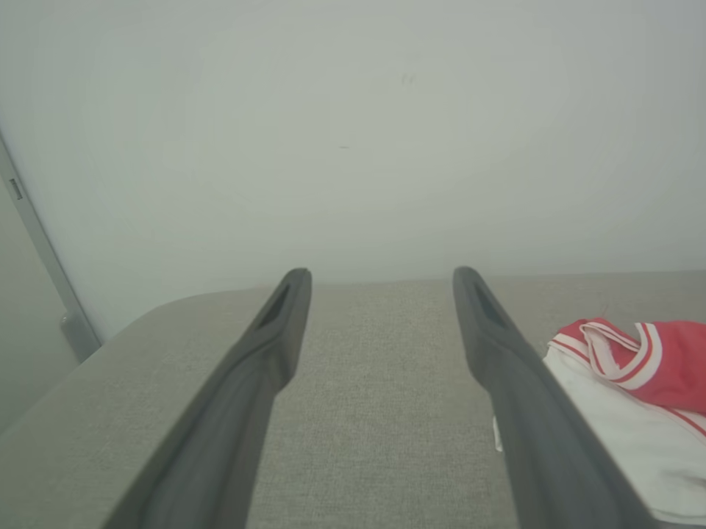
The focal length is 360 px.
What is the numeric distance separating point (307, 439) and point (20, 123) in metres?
0.77

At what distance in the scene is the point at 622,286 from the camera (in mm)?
393

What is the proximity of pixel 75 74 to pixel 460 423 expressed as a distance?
2.480ft

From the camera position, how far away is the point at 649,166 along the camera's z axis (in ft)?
1.65

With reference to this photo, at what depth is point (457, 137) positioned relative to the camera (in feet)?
1.77

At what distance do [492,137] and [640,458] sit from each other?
0.46m

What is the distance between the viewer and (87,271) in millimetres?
782

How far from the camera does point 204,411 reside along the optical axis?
0.07 m

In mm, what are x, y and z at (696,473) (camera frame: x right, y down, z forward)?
(201, 125, 184)

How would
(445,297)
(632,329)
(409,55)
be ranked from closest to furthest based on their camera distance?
(632,329), (445,297), (409,55)

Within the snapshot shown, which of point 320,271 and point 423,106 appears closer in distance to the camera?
point 423,106

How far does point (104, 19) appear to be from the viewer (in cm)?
55.3

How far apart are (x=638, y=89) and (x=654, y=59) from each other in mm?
43

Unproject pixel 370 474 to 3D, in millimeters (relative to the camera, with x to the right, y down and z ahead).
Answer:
(11, 138, 239)

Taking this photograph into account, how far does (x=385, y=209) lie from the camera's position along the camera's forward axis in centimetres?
60.9

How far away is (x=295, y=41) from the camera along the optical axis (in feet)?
1.72

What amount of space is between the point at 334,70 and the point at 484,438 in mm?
515

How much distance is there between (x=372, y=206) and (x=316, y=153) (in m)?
0.12

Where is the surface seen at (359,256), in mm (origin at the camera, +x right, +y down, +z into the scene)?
(12, -15, 656)

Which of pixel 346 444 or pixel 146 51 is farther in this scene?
pixel 146 51

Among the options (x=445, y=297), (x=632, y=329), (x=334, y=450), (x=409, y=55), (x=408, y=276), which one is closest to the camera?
(x=334, y=450)

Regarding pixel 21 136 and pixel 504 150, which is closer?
pixel 504 150

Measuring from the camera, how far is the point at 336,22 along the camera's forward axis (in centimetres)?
50.3
